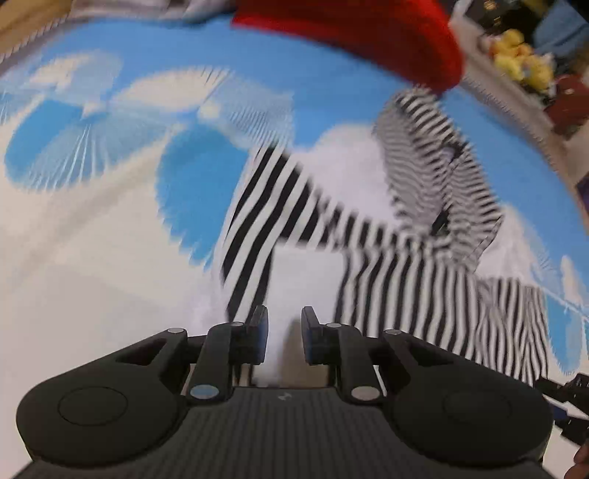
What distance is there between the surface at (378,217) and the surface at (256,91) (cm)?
Best guess: 25.2 cm.
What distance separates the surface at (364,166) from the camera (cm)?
Maybe 30.7 cm.
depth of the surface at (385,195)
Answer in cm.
Depth: 29.6 cm.
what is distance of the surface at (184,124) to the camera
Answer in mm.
It's about 285 mm away.
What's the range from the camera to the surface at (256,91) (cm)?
The depth is 35.1 cm.
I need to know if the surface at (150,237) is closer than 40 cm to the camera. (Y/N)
Y
